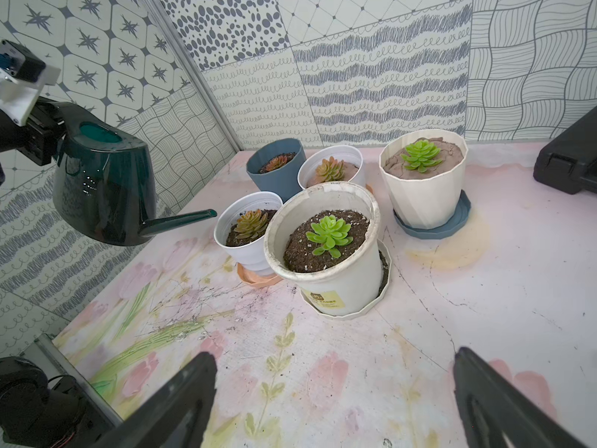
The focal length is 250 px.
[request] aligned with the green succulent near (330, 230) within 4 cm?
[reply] no
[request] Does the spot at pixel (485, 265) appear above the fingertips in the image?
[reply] yes
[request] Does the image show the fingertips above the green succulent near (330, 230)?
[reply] no
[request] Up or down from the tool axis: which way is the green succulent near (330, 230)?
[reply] down
